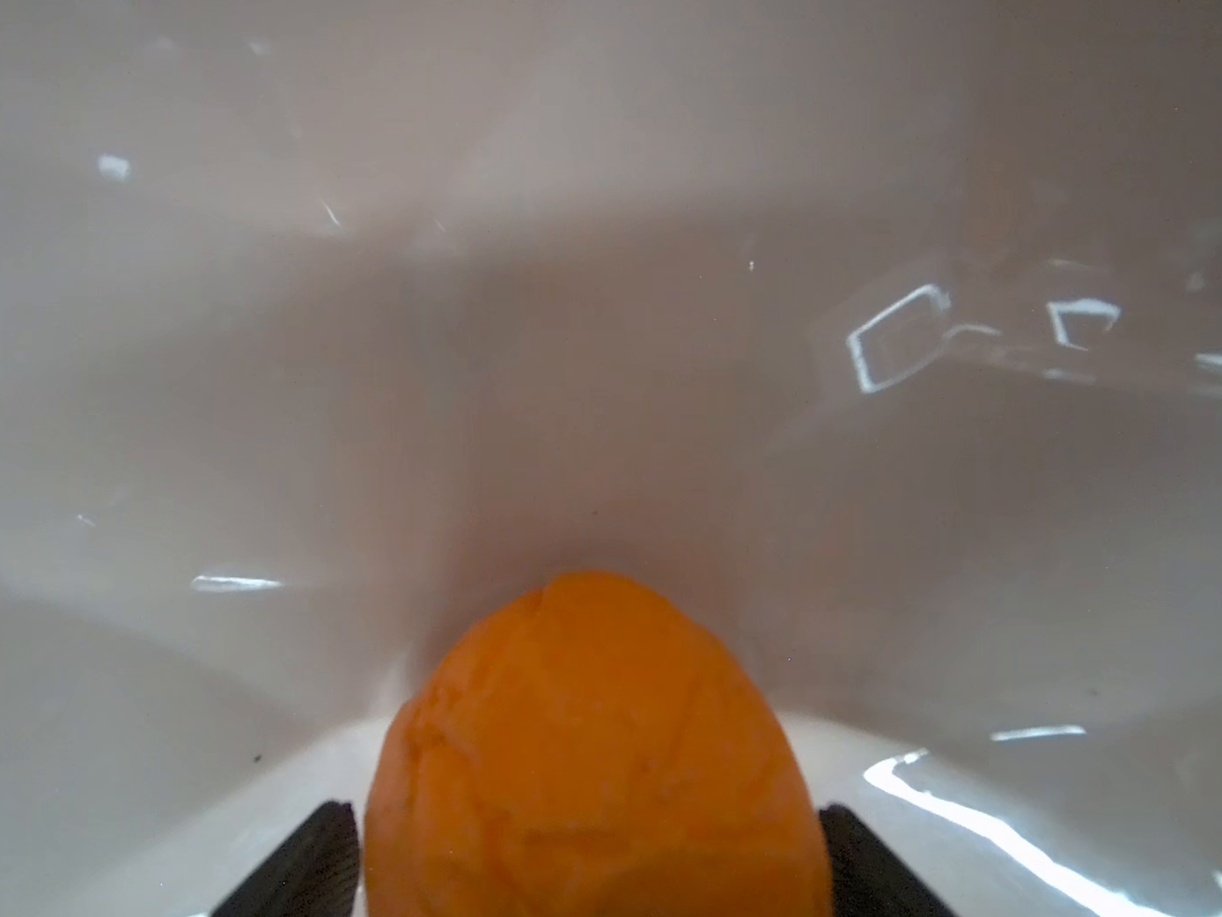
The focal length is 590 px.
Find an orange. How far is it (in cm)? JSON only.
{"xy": [591, 817], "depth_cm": 6.8}
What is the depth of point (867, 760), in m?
0.129
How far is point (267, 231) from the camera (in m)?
0.075
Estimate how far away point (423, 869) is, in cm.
7.0
